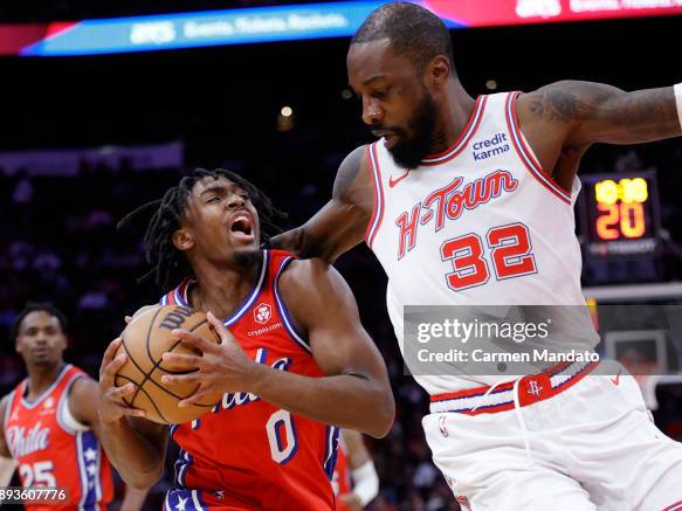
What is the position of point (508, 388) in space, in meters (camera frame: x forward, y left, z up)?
(2.80, -0.46, -0.37)

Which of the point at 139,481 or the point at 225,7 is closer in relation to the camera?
the point at 139,481

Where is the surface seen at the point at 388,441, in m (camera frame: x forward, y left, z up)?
(11.88, -0.56, -2.18)

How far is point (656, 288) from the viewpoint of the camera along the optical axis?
8.95m

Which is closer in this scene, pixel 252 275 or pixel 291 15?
pixel 252 275

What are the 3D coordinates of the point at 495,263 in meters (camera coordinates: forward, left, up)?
(2.84, -0.43, -0.02)

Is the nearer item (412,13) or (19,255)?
(412,13)

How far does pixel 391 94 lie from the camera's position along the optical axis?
3008mm

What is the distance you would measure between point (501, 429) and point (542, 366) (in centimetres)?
22

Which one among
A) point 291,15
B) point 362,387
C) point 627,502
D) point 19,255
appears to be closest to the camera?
point 627,502

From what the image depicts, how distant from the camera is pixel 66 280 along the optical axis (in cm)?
1349

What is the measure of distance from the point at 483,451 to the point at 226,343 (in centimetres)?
80

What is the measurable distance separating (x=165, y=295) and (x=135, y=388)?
0.74 meters

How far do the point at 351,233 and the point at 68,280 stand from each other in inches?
424

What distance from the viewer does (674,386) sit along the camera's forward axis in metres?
11.3

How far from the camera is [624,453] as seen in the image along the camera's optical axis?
2702 mm

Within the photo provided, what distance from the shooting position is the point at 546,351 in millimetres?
2853

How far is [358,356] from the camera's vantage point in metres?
3.30

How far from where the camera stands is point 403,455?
38.5 feet

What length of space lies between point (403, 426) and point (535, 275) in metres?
9.63

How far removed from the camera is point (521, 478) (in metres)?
2.68

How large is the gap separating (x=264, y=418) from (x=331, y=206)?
2.47ft

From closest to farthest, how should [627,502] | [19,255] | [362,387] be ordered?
[627,502] → [362,387] → [19,255]
